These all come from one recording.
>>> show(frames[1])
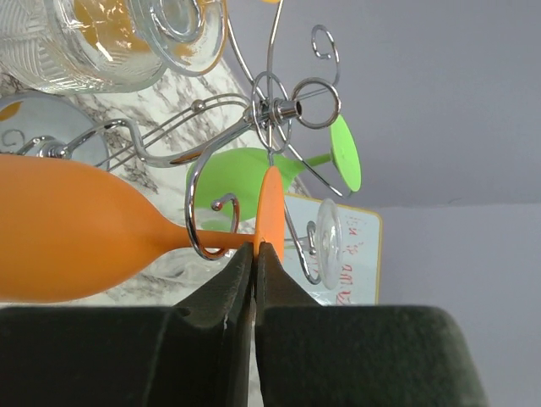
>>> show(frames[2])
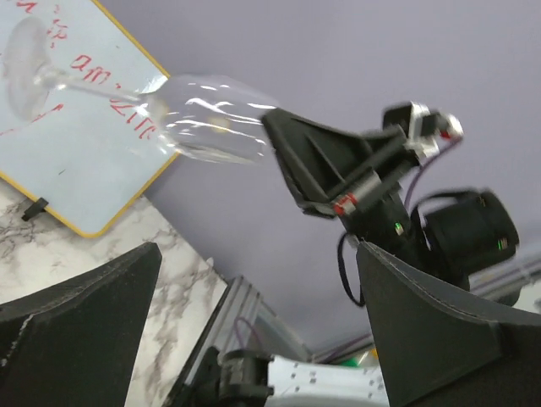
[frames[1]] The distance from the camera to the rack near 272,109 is 22.8 centimetres.
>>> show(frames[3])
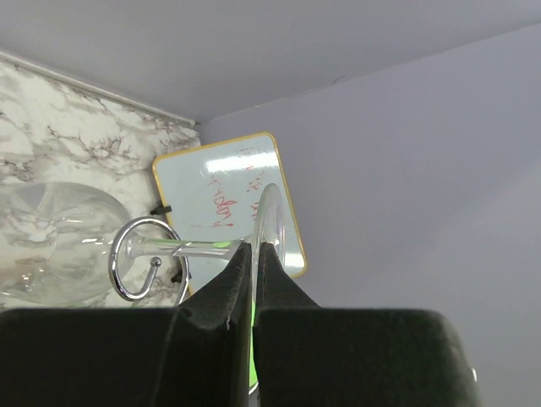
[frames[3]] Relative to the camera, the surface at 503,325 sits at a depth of 74.2 centimetres.
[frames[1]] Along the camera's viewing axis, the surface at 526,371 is 65.8 centimetres out.
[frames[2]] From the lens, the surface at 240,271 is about 80.1 centimetres away.
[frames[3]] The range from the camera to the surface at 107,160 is 59.6 centimetres.
